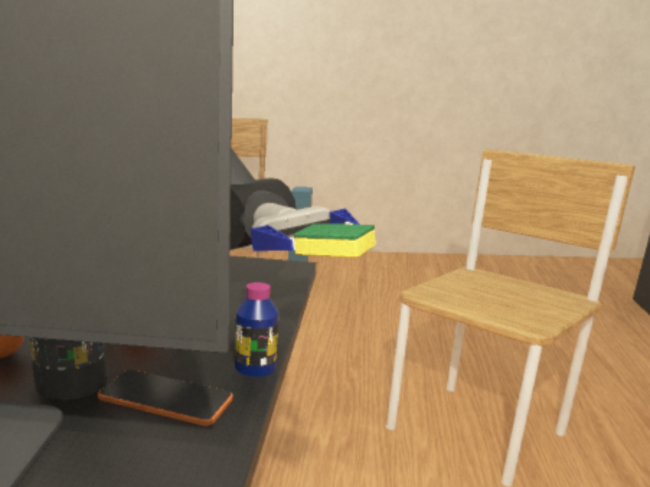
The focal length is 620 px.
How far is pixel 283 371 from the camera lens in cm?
82.4

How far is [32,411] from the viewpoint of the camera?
63.3 cm

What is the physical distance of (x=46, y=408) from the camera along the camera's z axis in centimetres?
64.2

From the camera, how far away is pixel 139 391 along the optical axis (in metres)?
0.701

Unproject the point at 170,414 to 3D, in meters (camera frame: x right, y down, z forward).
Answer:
(-0.174, 0.193, 0.663)

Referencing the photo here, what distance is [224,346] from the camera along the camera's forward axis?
0.533 m

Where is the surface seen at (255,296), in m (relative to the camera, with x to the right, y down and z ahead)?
(-0.088, 0.067, 0.764)

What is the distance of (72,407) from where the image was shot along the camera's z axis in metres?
0.668

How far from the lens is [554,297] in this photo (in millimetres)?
1944

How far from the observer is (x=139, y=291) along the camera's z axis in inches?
20.43
